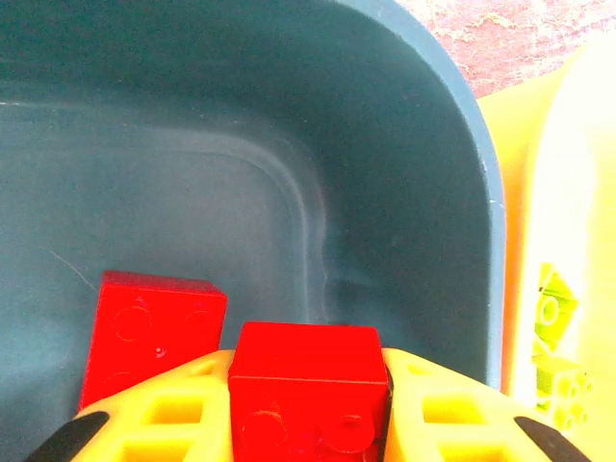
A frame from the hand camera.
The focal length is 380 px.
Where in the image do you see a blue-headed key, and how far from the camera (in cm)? I don't see a blue-headed key.
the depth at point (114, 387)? 9.2 cm
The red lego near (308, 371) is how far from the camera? 7.2 cm
